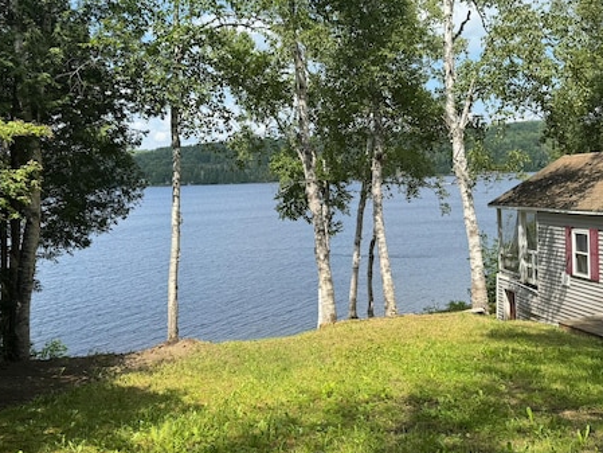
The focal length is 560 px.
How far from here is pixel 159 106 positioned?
57.1ft

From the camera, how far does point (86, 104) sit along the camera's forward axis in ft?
58.1

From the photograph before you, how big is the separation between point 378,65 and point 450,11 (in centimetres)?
303

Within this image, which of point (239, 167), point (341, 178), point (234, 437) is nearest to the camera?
point (234, 437)

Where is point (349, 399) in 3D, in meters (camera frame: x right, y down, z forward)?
(0.69, 2.44, 7.82)

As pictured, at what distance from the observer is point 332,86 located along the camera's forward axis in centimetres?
2241

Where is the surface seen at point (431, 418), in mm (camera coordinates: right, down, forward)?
(1584, 2331, 6671)

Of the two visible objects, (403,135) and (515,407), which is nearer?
(515,407)

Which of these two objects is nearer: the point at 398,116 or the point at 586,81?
the point at 586,81

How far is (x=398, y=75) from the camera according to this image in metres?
20.6

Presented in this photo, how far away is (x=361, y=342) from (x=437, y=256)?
4004 centimetres

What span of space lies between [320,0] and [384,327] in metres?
11.9

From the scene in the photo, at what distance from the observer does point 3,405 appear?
10604mm

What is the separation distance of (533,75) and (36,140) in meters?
14.7

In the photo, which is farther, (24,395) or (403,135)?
(403,135)

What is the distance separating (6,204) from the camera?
1392 centimetres

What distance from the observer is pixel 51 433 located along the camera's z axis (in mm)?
7249

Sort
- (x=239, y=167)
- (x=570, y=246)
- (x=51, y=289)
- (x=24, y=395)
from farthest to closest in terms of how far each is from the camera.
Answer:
(x=51, y=289) → (x=239, y=167) → (x=570, y=246) → (x=24, y=395)

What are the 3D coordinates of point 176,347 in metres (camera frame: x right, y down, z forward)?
(-3.39, 3.31, 15.63)

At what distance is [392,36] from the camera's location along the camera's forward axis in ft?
62.5

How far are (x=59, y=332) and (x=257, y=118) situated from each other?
18.4m

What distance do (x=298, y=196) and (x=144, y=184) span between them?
7574 millimetres

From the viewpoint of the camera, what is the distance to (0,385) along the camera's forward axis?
12.5 meters
